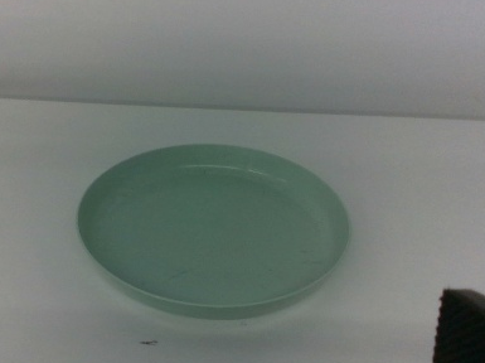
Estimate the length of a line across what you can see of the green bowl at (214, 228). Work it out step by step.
True size: about 18.8 cm
Edge pixels: (78, 209), (342, 253)
Apparent size = sqrt((342 - 78)^2 + (253 - 209)^2) = 268 px
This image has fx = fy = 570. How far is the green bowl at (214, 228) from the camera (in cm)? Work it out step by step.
Distance = focal length * true size / apparent size = 570 * 18.8 / 268 = 40.0 cm
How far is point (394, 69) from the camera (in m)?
0.60
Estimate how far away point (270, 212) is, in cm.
43.4
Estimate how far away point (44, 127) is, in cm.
53.5
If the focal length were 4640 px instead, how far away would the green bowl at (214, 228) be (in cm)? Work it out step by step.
Distance = focal length * true size / apparent size = 4640 * 18.8 / 268 = 325.5 cm
